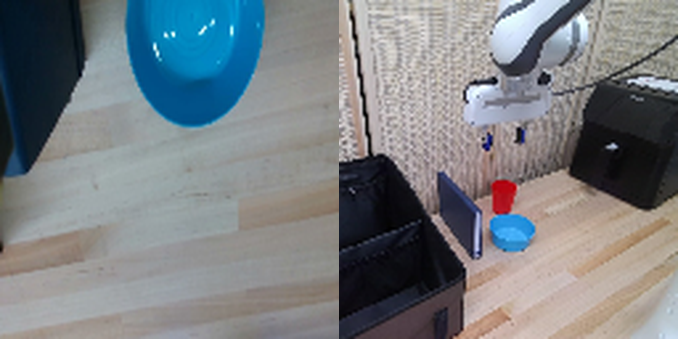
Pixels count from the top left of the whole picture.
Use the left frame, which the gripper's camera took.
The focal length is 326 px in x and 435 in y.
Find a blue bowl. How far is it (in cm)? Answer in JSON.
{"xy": [194, 54], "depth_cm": 32.8}
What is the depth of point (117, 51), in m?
0.321
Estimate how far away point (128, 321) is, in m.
0.444
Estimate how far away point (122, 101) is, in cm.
33.9
